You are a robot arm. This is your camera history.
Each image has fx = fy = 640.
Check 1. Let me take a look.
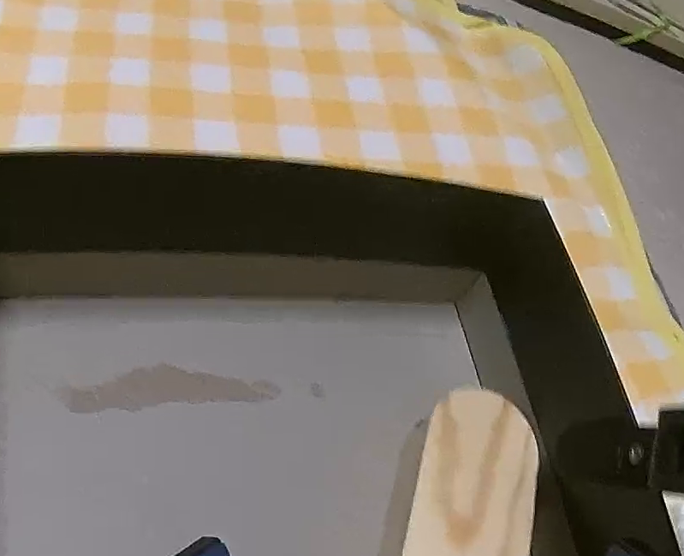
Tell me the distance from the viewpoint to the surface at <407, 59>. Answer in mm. 345 millimeters
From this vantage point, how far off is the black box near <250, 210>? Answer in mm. 207 millimeters
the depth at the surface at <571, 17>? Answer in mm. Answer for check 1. 564 millimeters
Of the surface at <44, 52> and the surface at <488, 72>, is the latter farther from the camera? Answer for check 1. yes
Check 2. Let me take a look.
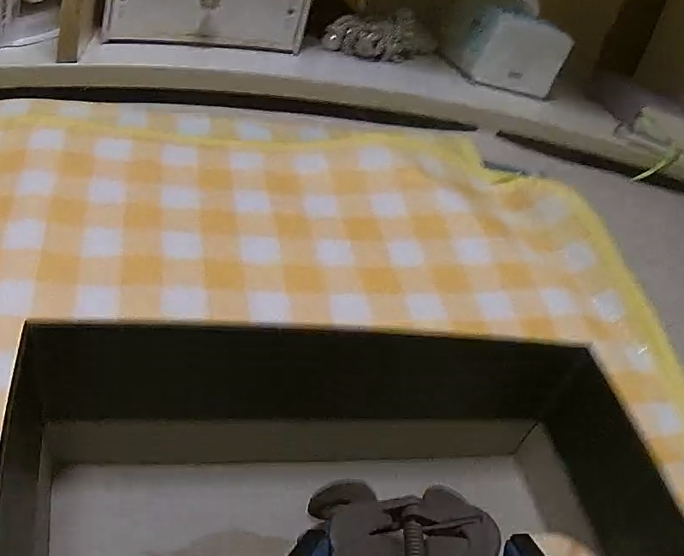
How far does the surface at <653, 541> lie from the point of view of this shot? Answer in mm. 179 millimeters
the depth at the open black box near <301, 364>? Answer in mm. 210 millimeters
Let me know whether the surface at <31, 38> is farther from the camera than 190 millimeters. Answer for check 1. yes
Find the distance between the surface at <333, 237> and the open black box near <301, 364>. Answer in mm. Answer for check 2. 145 millimeters
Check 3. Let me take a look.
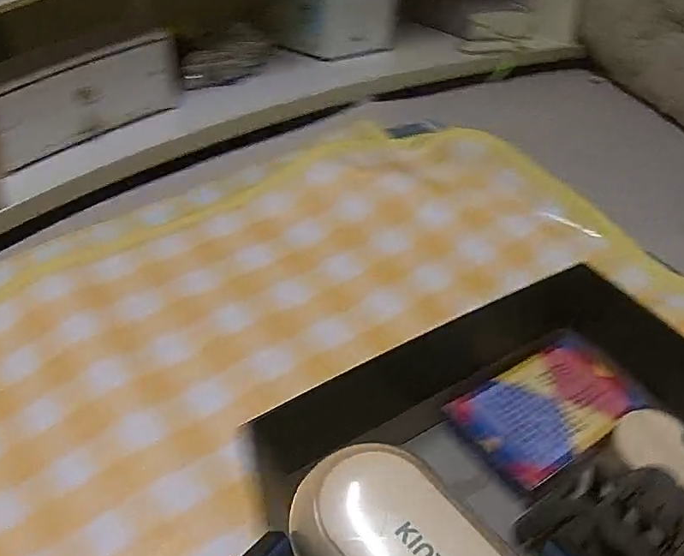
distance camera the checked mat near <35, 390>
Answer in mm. 308 millimeters
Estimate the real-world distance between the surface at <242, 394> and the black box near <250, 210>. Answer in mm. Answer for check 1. 62 millimeters
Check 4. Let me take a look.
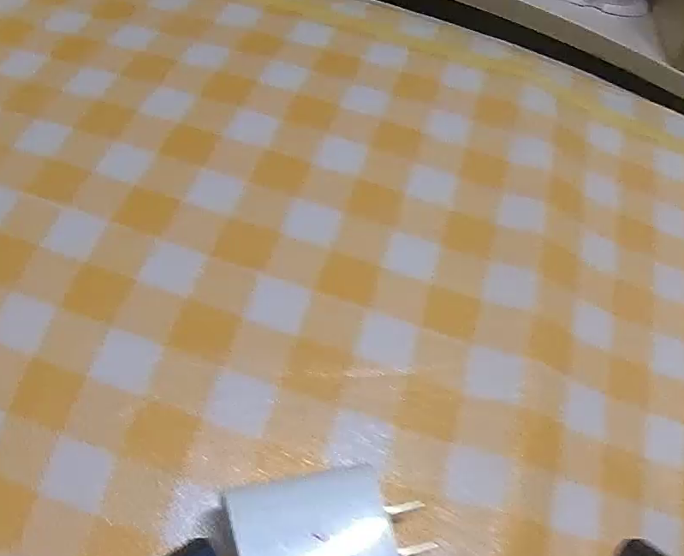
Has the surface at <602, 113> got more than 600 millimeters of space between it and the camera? no
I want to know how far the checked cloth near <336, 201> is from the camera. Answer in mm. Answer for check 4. 253 millimeters
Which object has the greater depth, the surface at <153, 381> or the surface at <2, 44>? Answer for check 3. the surface at <2, 44>
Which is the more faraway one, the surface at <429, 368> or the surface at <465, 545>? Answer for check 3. the surface at <429, 368>
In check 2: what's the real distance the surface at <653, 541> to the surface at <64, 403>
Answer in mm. 200 millimeters
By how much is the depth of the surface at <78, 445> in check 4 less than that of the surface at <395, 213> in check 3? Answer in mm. 256 millimeters
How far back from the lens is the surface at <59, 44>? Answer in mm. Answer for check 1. 275 millimeters
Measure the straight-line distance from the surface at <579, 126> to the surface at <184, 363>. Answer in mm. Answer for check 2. 520 millimeters
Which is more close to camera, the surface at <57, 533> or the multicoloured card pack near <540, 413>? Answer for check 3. the surface at <57, 533>
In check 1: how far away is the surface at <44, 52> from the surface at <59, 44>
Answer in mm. 9 millimeters
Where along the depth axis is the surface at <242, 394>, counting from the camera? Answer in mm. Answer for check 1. 215 millimeters
